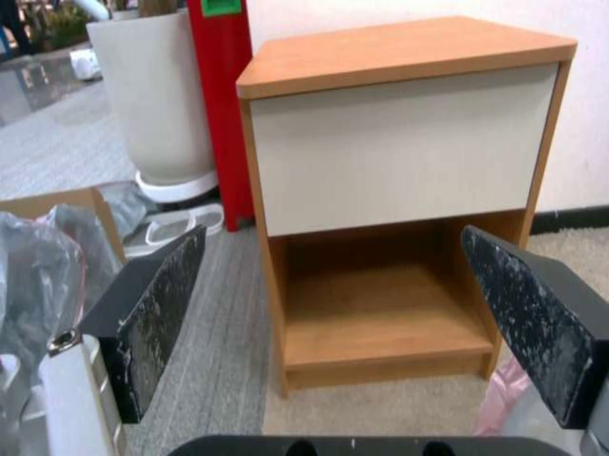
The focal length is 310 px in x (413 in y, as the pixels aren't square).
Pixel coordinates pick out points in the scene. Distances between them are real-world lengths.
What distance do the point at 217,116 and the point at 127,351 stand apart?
0.86 m

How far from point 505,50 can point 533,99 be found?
0.205ft

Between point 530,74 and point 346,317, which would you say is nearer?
point 530,74

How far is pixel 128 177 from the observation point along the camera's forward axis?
4.812 feet

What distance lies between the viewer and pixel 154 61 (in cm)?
88.6

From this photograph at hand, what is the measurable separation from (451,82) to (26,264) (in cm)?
71.7

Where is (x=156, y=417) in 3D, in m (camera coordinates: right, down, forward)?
(-0.275, 0.266, 0.572)

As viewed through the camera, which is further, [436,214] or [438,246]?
[438,246]

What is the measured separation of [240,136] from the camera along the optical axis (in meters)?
0.89

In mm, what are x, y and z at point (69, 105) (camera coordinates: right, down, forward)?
(-2111, -825, 2762)

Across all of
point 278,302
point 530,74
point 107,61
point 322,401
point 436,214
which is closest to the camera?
point 530,74

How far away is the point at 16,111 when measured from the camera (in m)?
2.72

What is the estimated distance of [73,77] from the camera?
3727 mm

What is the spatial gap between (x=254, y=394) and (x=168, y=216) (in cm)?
66.2

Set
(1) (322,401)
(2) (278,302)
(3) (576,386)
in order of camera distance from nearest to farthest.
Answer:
(3) (576,386)
(2) (278,302)
(1) (322,401)

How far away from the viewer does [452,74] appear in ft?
1.12

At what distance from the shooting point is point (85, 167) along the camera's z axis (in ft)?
5.29

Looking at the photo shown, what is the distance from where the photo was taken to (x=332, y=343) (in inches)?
22.68

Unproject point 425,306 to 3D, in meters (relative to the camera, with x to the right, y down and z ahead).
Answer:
(0.242, 0.118, 0.615)

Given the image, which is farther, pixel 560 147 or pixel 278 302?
pixel 560 147

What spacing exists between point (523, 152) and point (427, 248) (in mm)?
369

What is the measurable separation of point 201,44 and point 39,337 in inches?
23.47

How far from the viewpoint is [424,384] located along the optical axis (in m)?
0.58
